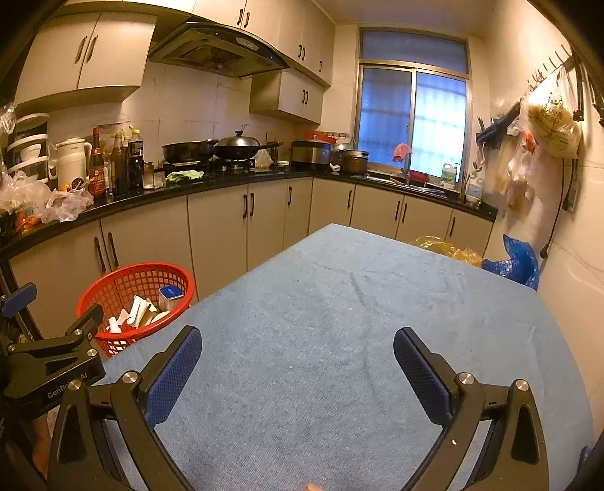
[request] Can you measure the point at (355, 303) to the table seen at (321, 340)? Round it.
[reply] About 0.10 m.
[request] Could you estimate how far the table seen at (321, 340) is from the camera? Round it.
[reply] About 0.26 m.
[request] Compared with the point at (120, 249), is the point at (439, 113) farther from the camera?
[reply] Yes.
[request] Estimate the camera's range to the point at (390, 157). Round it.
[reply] About 1.99 m.
